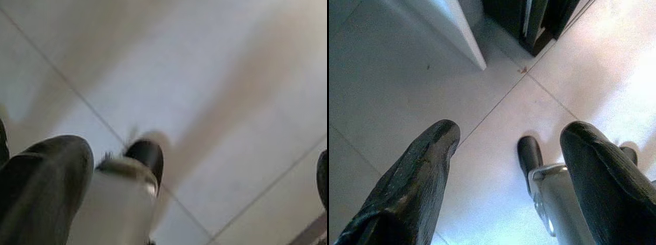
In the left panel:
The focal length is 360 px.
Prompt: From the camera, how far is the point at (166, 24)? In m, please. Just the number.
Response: 0.612

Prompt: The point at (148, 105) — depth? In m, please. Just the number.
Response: 0.621

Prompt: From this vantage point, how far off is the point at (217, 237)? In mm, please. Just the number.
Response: 624

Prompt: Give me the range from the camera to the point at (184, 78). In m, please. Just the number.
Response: 0.613

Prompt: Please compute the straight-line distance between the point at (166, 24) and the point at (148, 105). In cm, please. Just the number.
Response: 14.2

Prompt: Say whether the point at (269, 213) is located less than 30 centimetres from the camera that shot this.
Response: no

